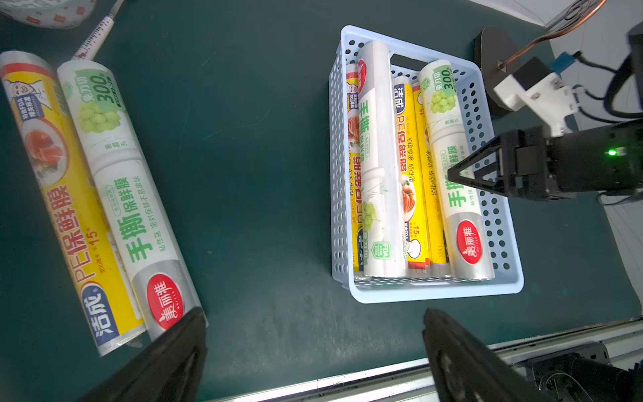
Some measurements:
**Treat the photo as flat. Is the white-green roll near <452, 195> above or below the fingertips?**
above

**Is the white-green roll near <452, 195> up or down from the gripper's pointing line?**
down

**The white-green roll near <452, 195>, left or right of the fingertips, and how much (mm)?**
182 mm to the right

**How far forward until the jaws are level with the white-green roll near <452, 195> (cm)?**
21.2 cm

